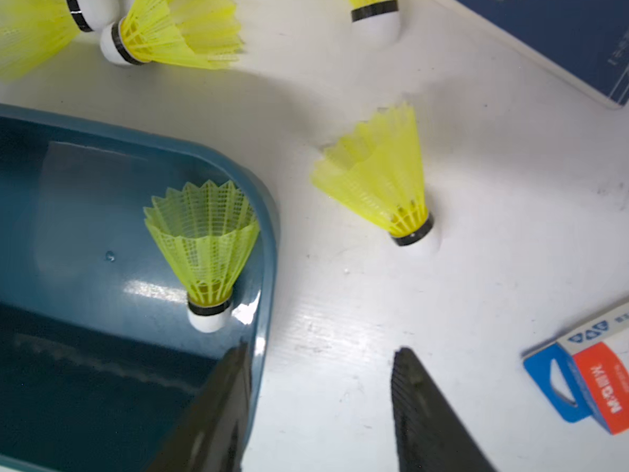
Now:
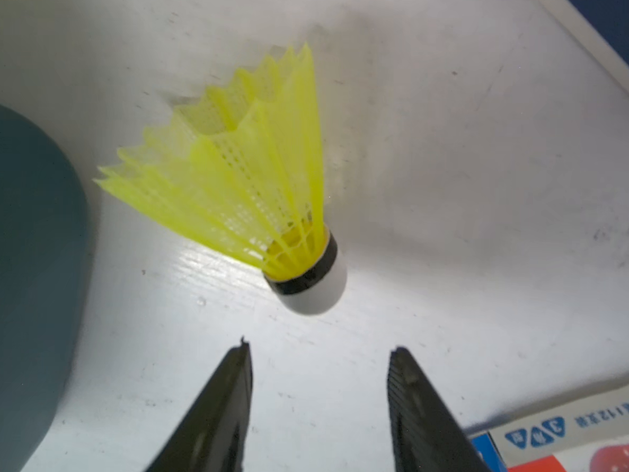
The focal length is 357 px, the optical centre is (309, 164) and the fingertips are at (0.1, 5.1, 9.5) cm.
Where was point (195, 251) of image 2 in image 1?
[341, 237]
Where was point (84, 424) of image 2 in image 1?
[272, 373]
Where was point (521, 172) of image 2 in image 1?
[540, 158]
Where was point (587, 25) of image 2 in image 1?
[558, 67]
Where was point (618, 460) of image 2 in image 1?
out of view
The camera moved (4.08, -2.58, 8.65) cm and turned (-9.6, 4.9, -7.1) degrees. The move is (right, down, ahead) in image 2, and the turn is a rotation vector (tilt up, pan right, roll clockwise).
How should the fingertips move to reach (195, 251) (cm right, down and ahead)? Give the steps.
Same point in image 1: (341, 237)
Lens distortion: small
Without the rotation = (341, 237) rotated by (9.6, -4.9, 7.1) degrees = (305, 178)
Shift in x = 305 - 195 = 110 px
Pixels from centre = 305 - 309 = -4 px
Depth = (focal length * move right - pixels from centre * move ahead) / shift = (357 * 4.08 - (-4) * 8.65) / 110 = (1456.56 - (-34.6)) / 110 = 1491.16 / 110 = 13.6 cm
Right of the camera ~ -4.3 cm
Down from the camera ~ 3.1 cm
Offset = (right, down, depth) - fingertips = (-4.3, 3.1, 13.6) - (0.1, 5.1, 9.5) = (-4.4, -2.0, 4.1) cm
Would closing now pinch that exact spot? no
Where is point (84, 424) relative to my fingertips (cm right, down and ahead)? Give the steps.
Same point in image 1: (272, 373)
Lens distortion: small
Without the rotation = (272, 373) rotated by (9.6, -4.9, 7.1) degrees = (224, 294)
Shift in x = 224 - 84 = 140 px
Pixels from centre = 224 - 309 = -85 px
Depth = (focal length * move right - pixels from centre * move ahead) / shift = (357 * 4.08 - (-85) * 8.65) / 140 = (1456.56 - (-735.25)) / 140 = 2191.81 / 140 = 15.7 cm
Right of the camera ~ -9.9 cm
Down from the camera ~ 10.7 cm
Offset = (right, down, depth) - fingertips = (-9.9, 10.7, 15.7) - (0.1, 5.1, 9.5) = (-10.0, 5.6, 6.2) cm
Would closing now pinch that exact spot? no
